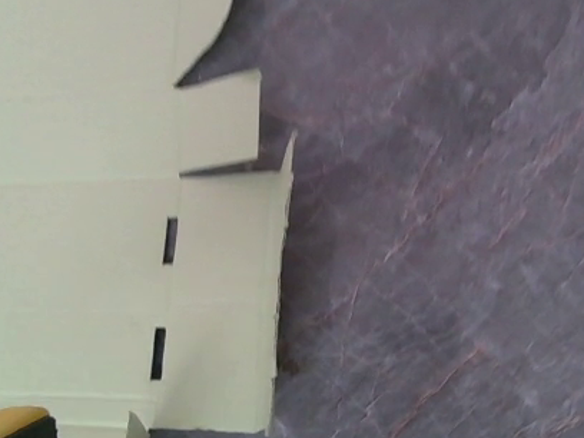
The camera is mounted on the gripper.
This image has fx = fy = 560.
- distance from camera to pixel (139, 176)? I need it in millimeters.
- 245 mm
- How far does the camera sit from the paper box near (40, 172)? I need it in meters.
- 0.257 m
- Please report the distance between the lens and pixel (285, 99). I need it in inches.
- 9.3 in
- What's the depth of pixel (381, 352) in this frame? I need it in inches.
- 8.2 in
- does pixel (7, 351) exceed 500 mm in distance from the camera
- nope
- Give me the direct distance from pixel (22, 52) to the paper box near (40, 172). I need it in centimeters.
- 6.2 cm
